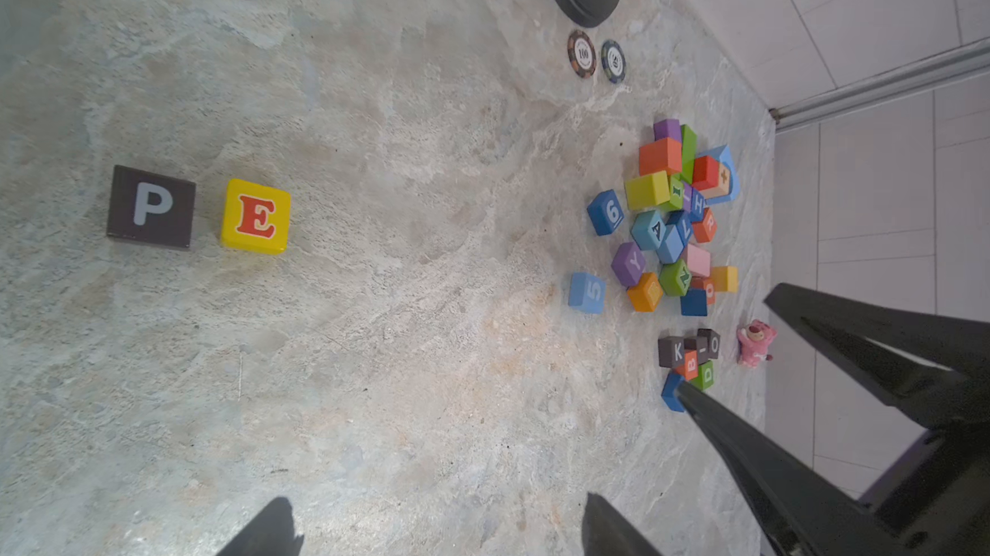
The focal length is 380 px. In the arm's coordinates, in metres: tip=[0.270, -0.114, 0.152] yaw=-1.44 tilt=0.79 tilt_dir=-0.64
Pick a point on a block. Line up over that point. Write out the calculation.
Block: pixel (651, 228)
Where the gripper would land: (295, 405)
Gap right in the picture ≈ 0.345 m
Gap up in the picture ≈ 0.130 m
Picture right, in the arm's axes = (cos(yaw), sin(yaw)) = (cos(-1.44), sin(-1.44)) = (0.130, -0.991)
Picture up, in the arm's axes = (-sin(yaw), cos(yaw)) = (0.991, 0.130)
Move = gap right · picture right + gap up · picture up = 0.345 · (0.130, -0.991) + 0.130 · (0.991, 0.130) = (0.174, -0.325) m
Target = tip + move = (0.270, -0.114) + (0.174, -0.325) = (0.444, -0.439) m
Length of the move = √(0.174² + (-0.325)²) = 0.369 m
Already lined up (within 0.02 m)? 0.369 ≥ 0.02, so no
